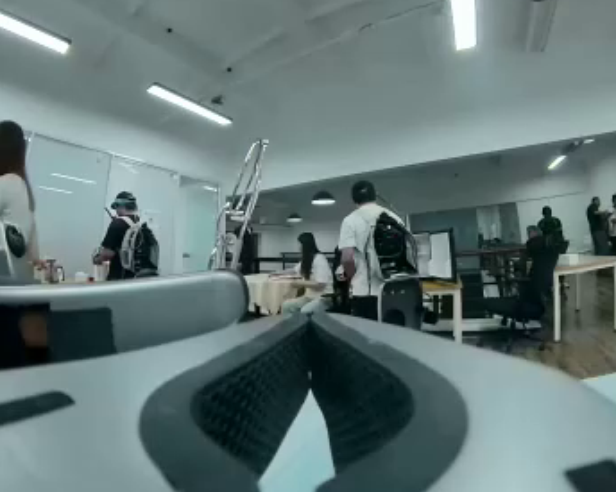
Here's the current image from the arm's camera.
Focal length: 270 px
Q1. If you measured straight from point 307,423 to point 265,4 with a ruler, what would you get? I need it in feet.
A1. 11.3 ft

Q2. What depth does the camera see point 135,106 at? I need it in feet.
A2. 11.1 ft

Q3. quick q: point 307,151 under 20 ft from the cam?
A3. yes

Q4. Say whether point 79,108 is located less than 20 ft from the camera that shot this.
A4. yes

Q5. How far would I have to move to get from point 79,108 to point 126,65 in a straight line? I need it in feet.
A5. 3.0 ft

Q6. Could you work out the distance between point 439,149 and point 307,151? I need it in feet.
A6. 6.3 ft

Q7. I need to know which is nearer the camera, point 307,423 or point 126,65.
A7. point 307,423

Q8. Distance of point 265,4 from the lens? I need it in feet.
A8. 7.2 ft

